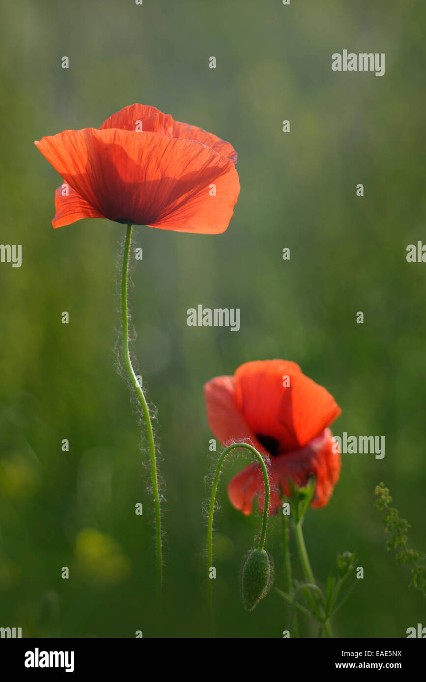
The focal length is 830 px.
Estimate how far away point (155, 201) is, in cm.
29.9
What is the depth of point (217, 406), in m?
0.342
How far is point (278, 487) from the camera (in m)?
0.329
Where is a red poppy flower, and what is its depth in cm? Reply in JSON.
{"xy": [145, 174], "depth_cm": 29.1}
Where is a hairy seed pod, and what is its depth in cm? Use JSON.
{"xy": [256, 578], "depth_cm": 28.7}
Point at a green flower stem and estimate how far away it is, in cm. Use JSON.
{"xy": [143, 407], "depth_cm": 27.4}
